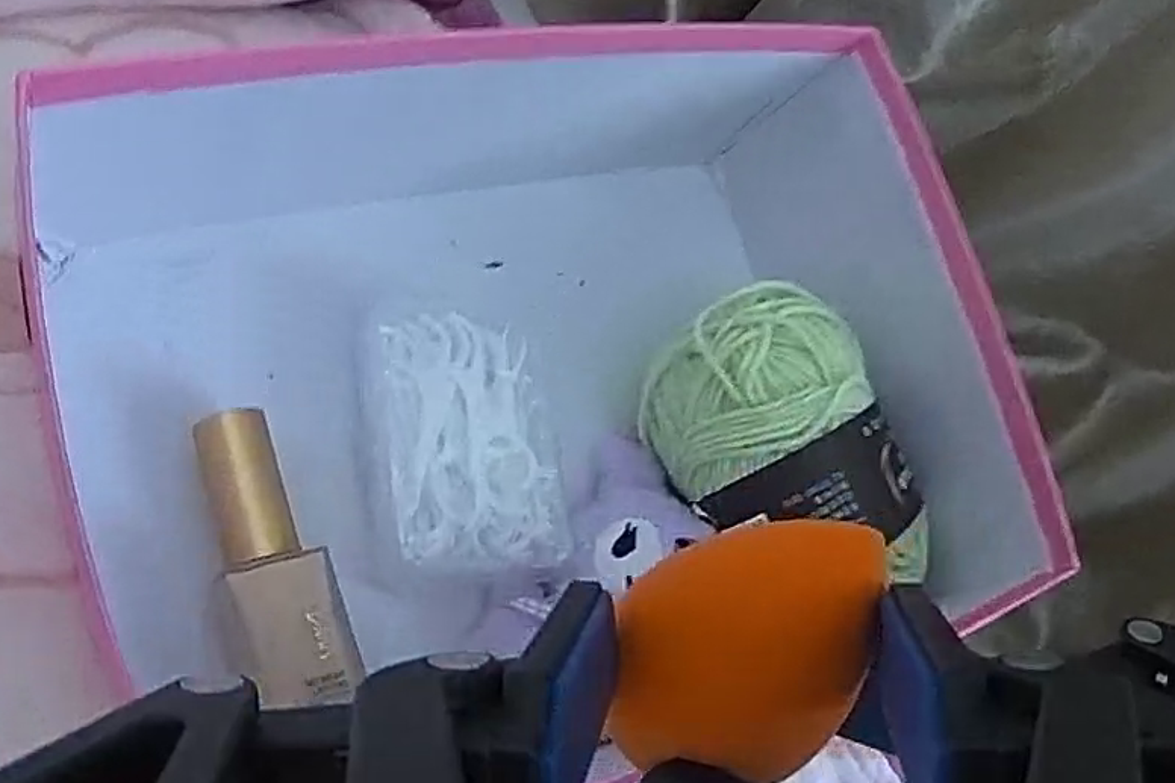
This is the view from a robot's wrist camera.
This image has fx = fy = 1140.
With the pink box at (215, 217) as the reference, is the orange sponge to its left or right in the image?
[A] right
[B] left
-> A
To get the pink box at (215, 217) over to the orange sponge, would it have to move closer to the camera or farther from the camera?
[A] closer
[B] farther
-> A
Is the green yarn narrow enough for a 8 cm grip?
[A] No
[B] Yes
-> B
Looking at the picture, would you say the pink box at (215, 217) is left or right of the green yarn?
[A] left
[B] right
-> A
To get to the pink box at (215, 217), does the green yarn need to travel up or down in the frame?
[A] up
[B] down
-> A
in the photo, does the orange sponge have to go down or up to get to the green yarn?
[A] down
[B] up
-> B
Does the green yarn lie farther from the camera than the orange sponge, or closer to it?
[A] closer
[B] farther
-> B
